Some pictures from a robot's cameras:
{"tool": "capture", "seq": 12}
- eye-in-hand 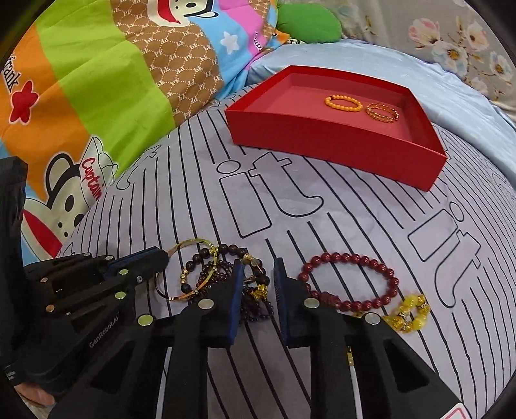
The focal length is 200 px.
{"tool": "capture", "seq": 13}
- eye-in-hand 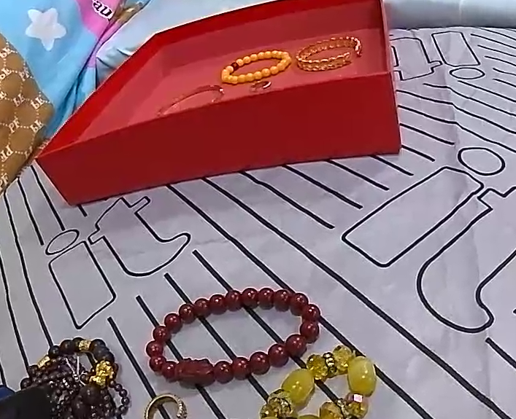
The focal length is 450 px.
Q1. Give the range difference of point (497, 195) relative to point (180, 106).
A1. -19.7 cm.

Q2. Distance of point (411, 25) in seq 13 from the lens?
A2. 40.2 cm.

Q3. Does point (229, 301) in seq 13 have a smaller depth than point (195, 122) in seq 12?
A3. Yes.

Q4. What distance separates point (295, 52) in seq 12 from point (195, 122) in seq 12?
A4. 44.1 cm.

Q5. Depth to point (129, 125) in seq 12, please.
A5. 25.1 cm.

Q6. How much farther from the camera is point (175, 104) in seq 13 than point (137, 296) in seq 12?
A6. 26.6 cm.

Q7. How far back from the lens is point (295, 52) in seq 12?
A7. 45.3 cm.

